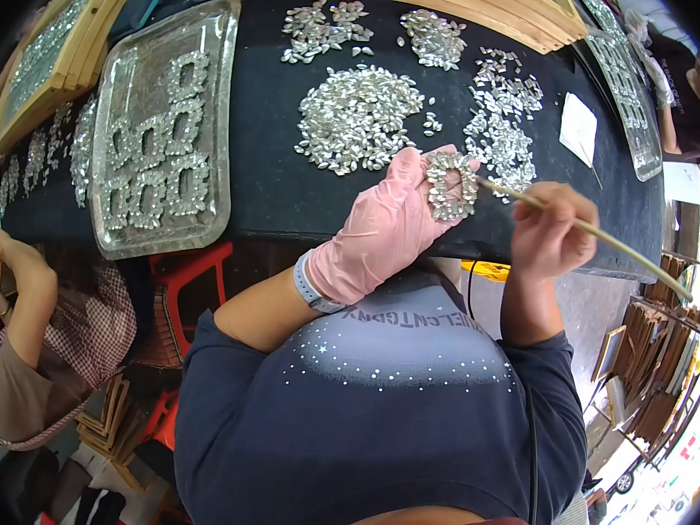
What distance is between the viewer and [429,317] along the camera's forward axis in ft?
0.823

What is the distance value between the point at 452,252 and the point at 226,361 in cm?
25.8

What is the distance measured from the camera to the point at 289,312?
0.256 metres

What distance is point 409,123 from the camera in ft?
0.767

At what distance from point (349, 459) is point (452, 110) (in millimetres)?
319

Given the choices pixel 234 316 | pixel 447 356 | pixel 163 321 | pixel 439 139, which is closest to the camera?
pixel 447 356

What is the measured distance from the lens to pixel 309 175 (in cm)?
23.9

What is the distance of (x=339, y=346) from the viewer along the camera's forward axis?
213 millimetres

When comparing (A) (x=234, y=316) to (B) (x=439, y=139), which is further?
(A) (x=234, y=316)

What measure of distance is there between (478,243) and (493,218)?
3.4 cm

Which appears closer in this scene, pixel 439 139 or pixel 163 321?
pixel 439 139

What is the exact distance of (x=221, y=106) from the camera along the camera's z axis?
0.198m

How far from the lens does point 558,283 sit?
109.1 cm

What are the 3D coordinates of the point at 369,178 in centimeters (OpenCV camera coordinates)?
(1.8, -7.9, 24.3)

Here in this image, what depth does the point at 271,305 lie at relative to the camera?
10.11 inches

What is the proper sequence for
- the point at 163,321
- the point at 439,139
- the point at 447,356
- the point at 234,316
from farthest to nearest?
the point at 163,321
the point at 234,316
the point at 439,139
the point at 447,356

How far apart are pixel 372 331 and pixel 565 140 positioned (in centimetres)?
35.0

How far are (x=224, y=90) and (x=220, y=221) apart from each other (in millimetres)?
129

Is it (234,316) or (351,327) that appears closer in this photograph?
(351,327)

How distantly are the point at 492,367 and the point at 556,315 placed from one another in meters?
0.143

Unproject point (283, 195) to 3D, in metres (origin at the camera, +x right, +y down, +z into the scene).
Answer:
(-0.062, -0.063, 0.241)

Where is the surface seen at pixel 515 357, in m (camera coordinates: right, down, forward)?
(0.193, 0.109, 0.255)

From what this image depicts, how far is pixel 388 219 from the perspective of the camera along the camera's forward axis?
19.0 cm
